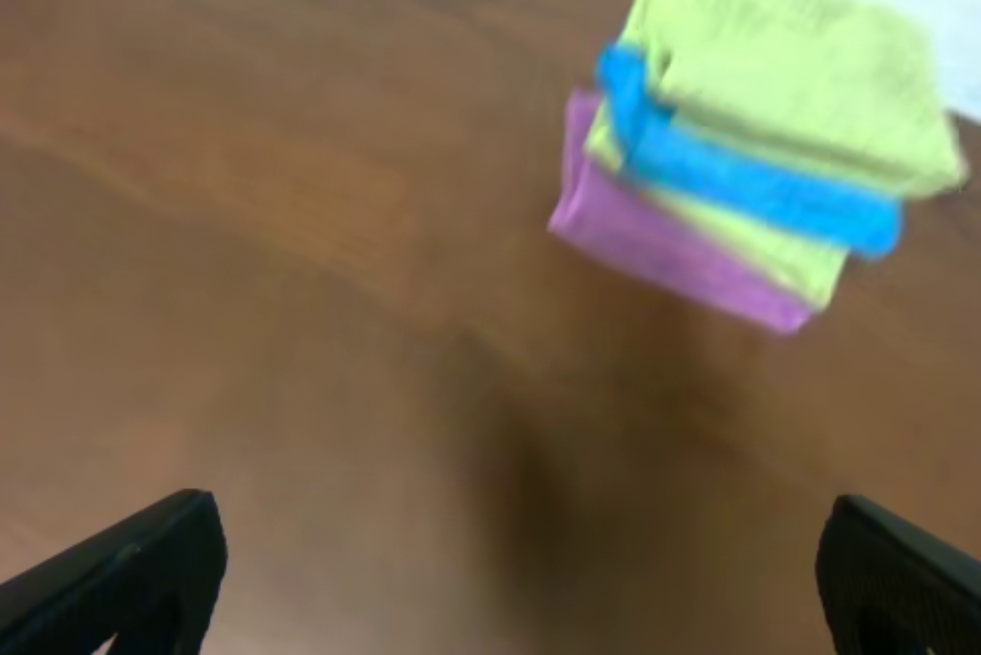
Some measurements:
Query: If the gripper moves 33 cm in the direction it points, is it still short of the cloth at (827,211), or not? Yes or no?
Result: no
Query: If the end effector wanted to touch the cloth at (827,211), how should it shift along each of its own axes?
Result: 156 mm to the right / 32 mm down / 239 mm forward
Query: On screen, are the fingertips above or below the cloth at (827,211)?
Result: below
